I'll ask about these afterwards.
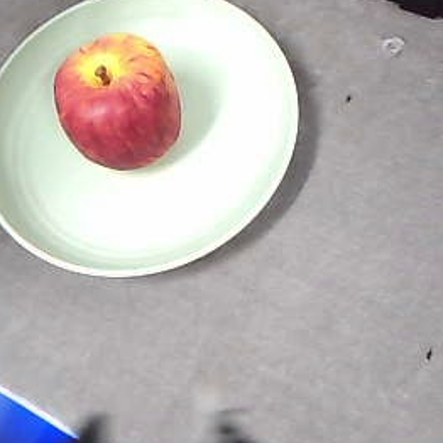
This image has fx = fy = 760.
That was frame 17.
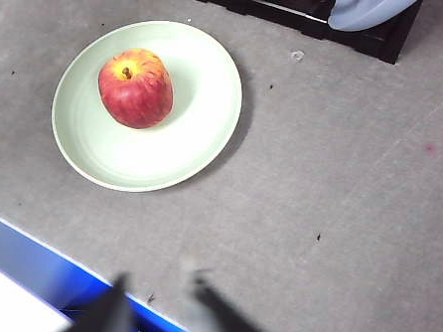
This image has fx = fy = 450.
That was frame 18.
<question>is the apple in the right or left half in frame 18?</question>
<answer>left</answer>
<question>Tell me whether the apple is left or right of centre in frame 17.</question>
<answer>left</answer>
